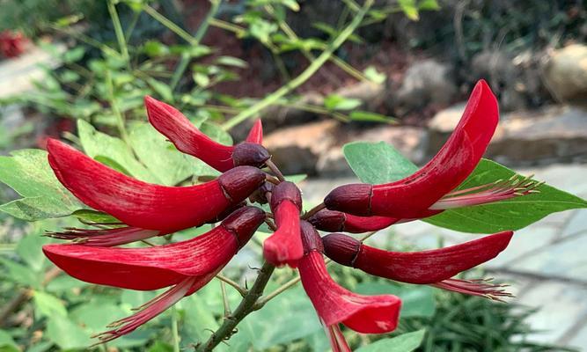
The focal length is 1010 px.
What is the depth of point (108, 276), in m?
0.241
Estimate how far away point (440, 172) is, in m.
0.251
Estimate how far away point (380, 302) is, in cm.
23.2
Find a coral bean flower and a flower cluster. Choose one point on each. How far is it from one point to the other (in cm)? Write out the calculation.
Coral bean flower: pixel (157, 265), depth ≈ 24.4 cm
Flower cluster: pixel (282, 218), depth ≈ 25.3 cm
Difference in the image plane ≈ 3.2 cm
Depth difference = 25.3 - 24.4 = 0.9 cm
Total distance = √(difference in the image plane² + depth difference²) = √(3.2² + 0.9²) = 3.3 cm
